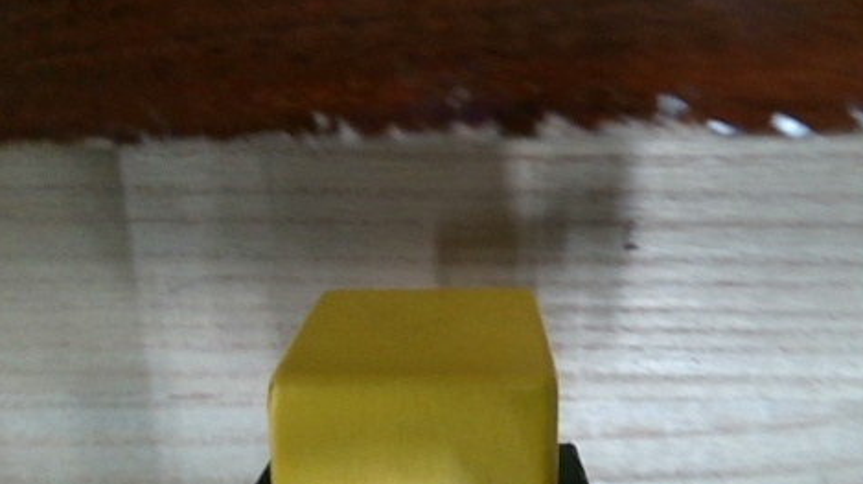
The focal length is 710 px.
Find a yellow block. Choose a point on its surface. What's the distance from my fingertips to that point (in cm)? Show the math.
Where the fingertips would meet: pixel (425, 479), depth ≈ 16.4 cm
Yellow block: pixel (413, 405), depth ≈ 12.4 cm
Ahead = object depth - fingertip depth = 12.4 - 16.4 = -4.0 cm
Right of the fingertips ≈ 0.1 cm
Down from the fingertips ≈ -2.7 cm
Straight-line distance = √(ahead² + right² + down²) = √((-4.0)² + 0.1² + (-2.7)²) = 4.8 cm
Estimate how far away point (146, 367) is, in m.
0.19
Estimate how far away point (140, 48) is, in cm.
17.2
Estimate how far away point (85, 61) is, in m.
0.17
